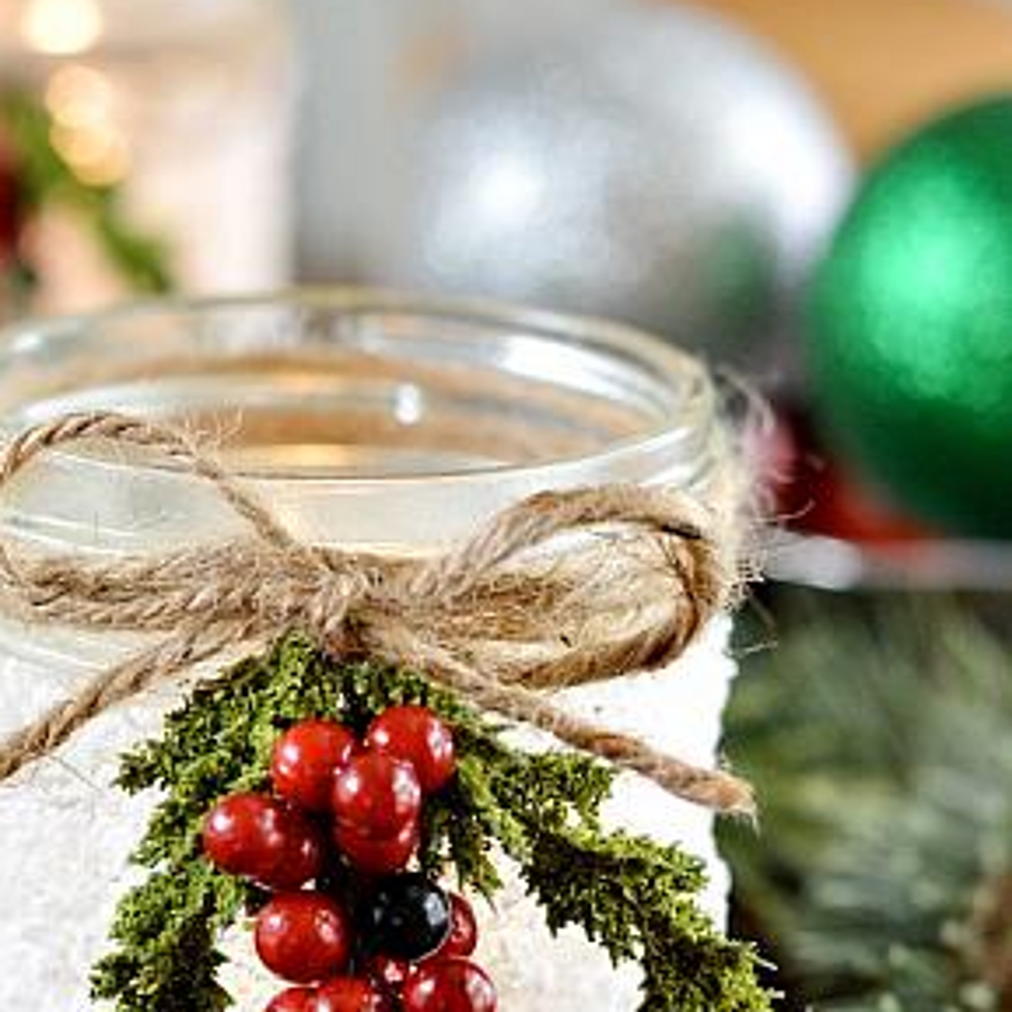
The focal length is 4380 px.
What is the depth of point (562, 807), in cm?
45.5
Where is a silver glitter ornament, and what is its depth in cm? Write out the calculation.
Pixel: (632, 183)
Opposite edges: (411, 166), (845, 197)
Apparent size = √((845 - 411)² + (197 - 166)²) = 435 px
Real size ≈ 7.3 cm
Depth = focal length · real size / apparent size = 4380 · 7.3 / 435 = 73.5 cm
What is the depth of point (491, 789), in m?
0.453
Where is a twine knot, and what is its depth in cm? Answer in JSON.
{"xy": [351, 604], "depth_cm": 45.2}
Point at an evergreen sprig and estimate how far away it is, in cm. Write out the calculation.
Pixel: (456, 842)
Opposite edges: (106, 954), (688, 856)
Apparent size = √((688 - 106)² + (954 - 856)²) = 590 px
Real size ≈ 6.1 cm
Depth = focal length · real size / apparent size = 4380 · 6.1 / 590 = 45.3 cm
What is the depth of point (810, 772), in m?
0.634
